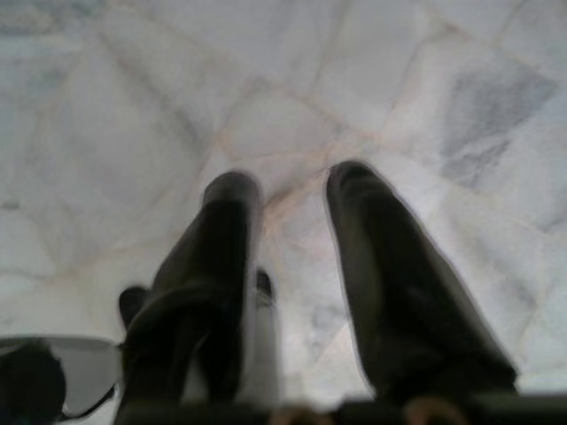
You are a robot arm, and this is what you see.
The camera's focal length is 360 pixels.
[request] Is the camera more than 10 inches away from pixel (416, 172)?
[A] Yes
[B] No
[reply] A
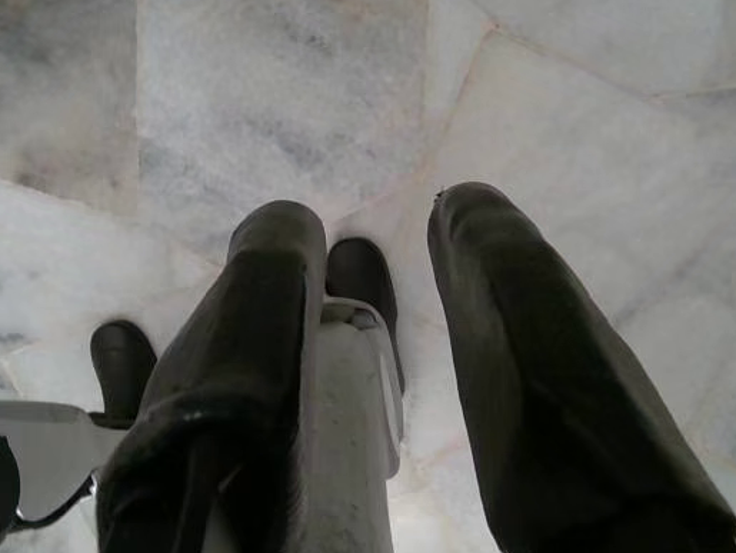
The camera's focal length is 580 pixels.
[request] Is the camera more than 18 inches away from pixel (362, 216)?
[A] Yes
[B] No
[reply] A
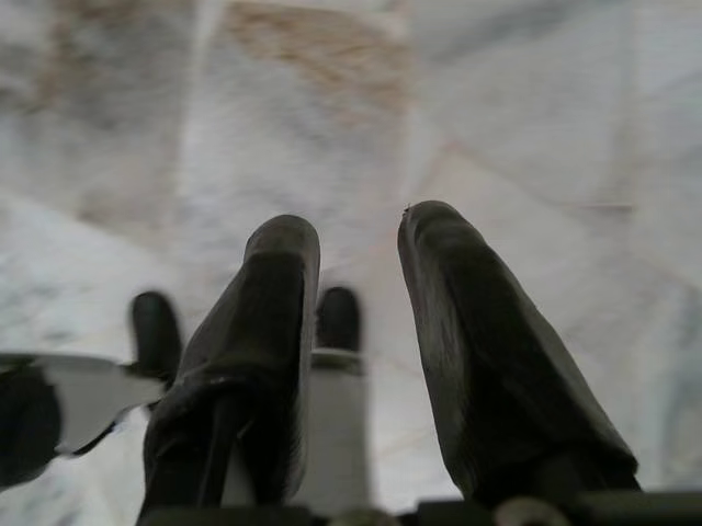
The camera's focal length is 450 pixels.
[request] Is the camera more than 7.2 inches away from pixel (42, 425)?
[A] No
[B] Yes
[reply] B
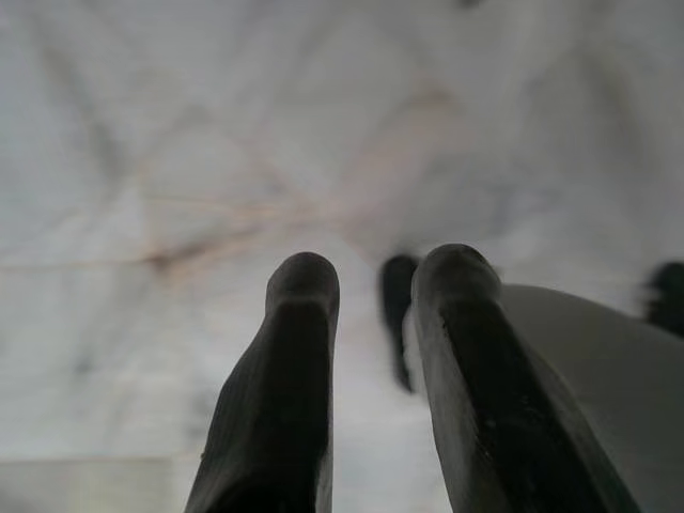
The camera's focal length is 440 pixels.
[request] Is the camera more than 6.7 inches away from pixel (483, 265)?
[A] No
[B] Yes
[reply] A
